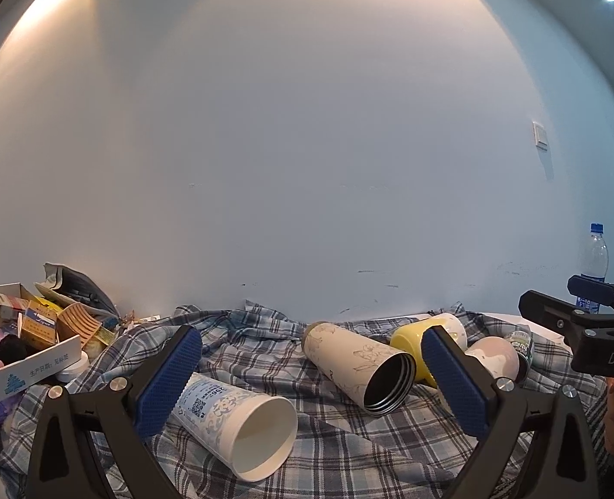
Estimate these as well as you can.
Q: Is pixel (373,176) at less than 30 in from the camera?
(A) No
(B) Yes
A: B
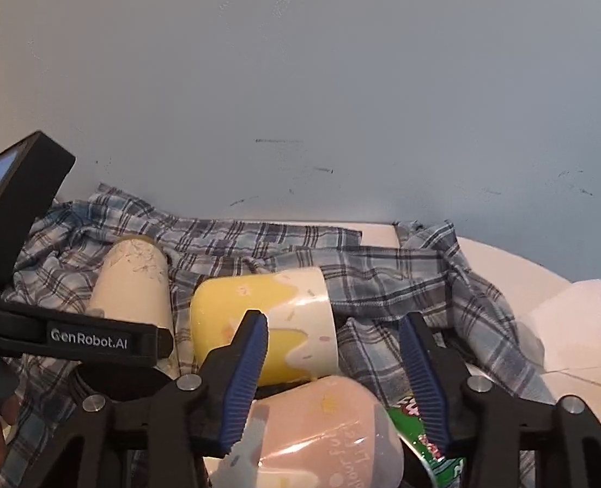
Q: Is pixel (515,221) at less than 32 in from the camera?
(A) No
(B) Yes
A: B
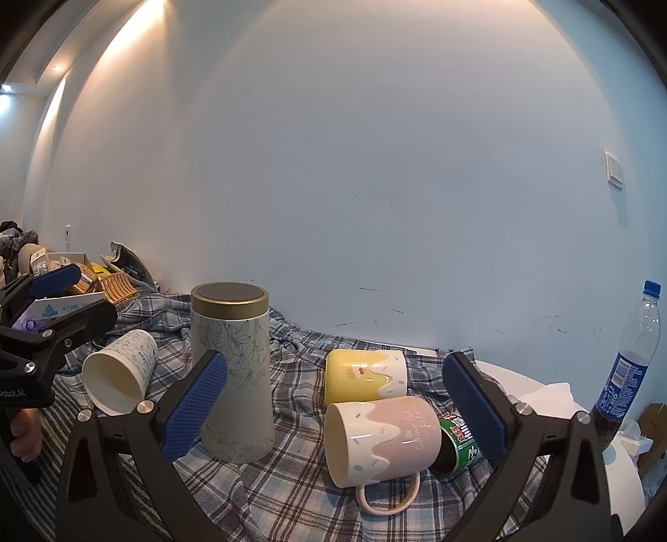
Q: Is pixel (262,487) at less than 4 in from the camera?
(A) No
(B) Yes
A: A
